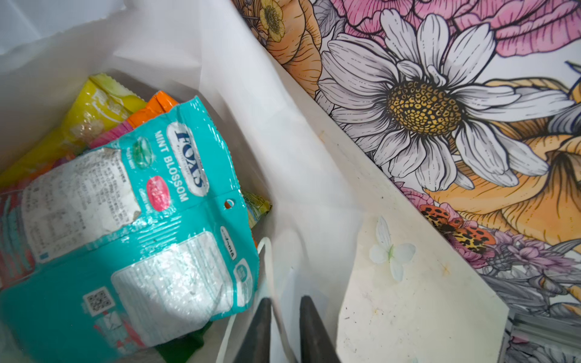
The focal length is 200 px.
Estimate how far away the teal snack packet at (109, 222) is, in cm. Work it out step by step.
Physical span ≈ 12.8 cm
Opposite edges: (81, 156), (161, 343)
Span in the image = √((161 - 81)² + (343 - 156)²) = 203 px
Distance = focal length × physical span / span in the image = 200 × 12.8 / 203 = 12.6 cm
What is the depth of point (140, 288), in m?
0.13
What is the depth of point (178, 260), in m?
0.14
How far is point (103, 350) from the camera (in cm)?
13.3
